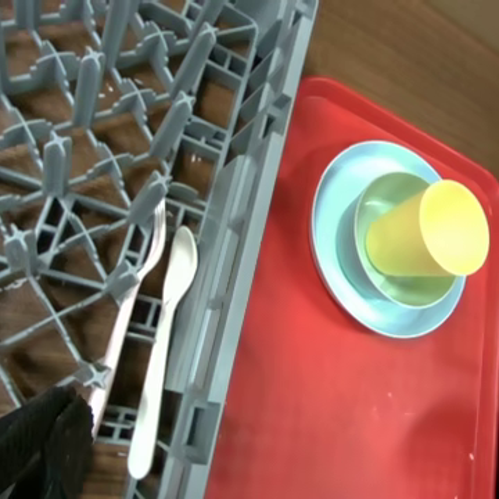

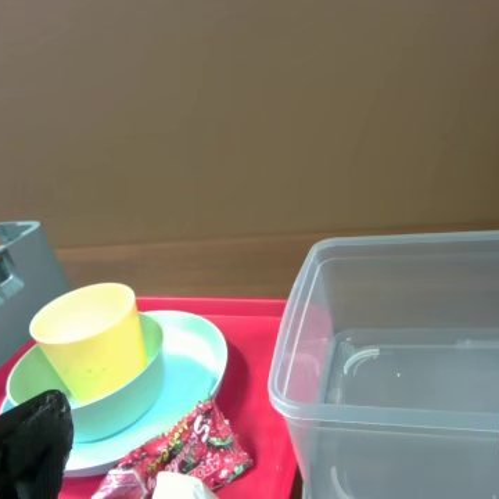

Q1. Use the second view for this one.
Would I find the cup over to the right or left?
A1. left

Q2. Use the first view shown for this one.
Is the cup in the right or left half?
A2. right

